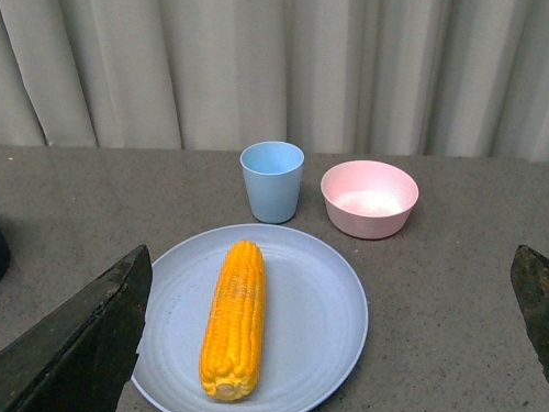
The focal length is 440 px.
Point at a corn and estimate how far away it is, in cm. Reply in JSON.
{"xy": [234, 315], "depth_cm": 36.7}
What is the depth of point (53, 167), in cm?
67.7
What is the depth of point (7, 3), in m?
0.583
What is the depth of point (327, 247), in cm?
47.1
